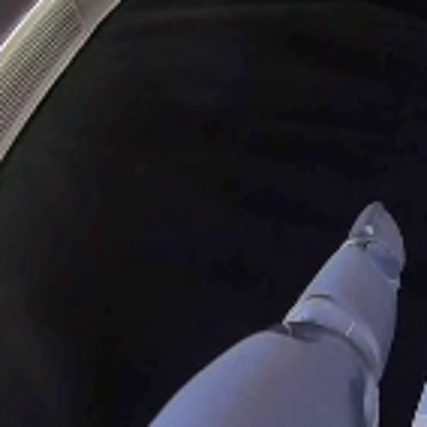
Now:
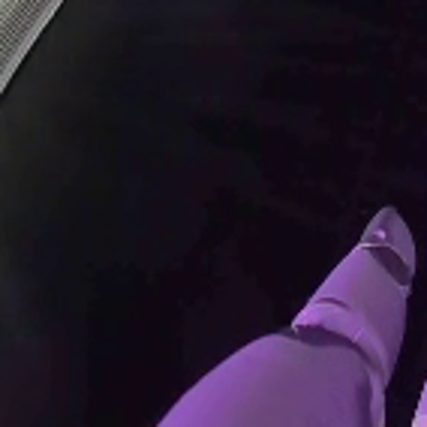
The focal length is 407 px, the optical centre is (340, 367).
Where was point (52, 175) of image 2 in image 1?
[64, 224]
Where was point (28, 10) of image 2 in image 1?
[44, 55]
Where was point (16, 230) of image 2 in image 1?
[27, 275]
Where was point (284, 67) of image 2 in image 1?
[293, 132]
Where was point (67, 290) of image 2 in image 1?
[77, 340]
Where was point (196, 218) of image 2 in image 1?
[206, 279]
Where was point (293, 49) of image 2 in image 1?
[302, 115]
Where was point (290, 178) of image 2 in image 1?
[298, 245]
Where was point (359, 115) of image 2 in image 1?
[366, 184]
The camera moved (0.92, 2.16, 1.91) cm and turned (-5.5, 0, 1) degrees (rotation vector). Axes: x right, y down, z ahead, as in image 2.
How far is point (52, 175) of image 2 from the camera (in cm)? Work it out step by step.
In image 1: (64, 224)
Lens distortion: too large to triangulate
Estimated depth ≈ 82.1 cm
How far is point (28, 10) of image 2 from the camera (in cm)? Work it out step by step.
In image 1: (44, 55)
Lens distortion: too large to triangulate
Estimated depth ≈ 93.7 cm
